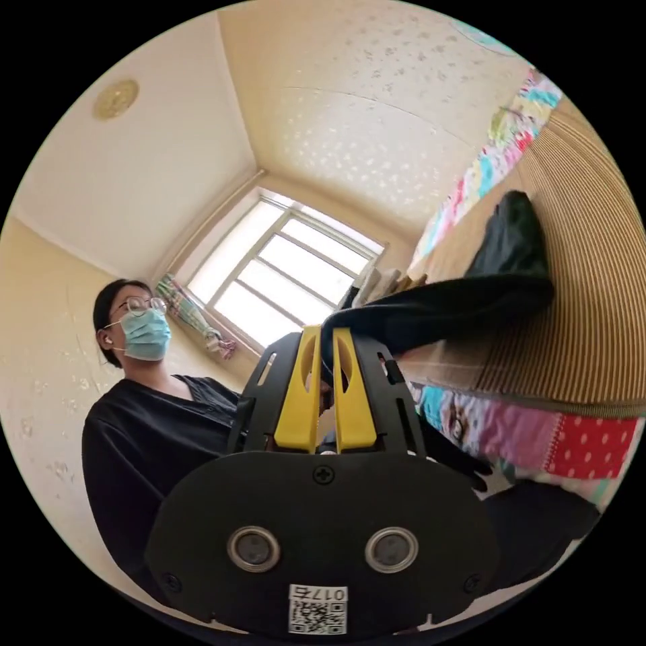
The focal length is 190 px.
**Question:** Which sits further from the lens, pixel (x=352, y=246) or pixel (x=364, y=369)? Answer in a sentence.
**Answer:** It's pixel (x=352, y=246).

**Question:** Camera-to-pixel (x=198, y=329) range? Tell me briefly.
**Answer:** Estimated at 6.1 ft.

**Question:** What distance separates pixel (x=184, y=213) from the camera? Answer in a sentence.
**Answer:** It's about 5.5 ft away.

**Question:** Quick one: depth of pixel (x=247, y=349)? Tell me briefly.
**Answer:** Looks like 6.4 ft.

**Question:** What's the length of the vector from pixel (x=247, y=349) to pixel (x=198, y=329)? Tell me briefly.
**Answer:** ~2.0 ft

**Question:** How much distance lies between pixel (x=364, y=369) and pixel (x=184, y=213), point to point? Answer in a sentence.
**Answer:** They're about 8.9 ft apart.

